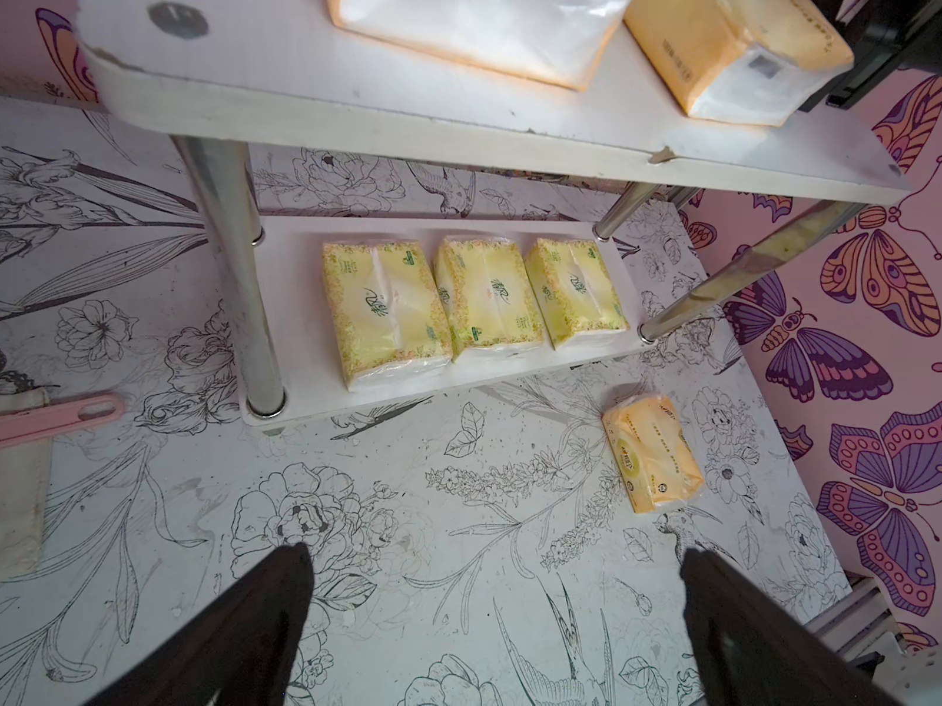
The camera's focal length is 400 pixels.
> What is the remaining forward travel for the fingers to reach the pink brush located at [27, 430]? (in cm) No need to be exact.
18 cm
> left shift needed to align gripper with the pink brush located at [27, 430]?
Yep
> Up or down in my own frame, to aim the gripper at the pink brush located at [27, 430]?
Down
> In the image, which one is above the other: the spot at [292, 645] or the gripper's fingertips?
The gripper's fingertips
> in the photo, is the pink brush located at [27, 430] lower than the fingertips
Nope
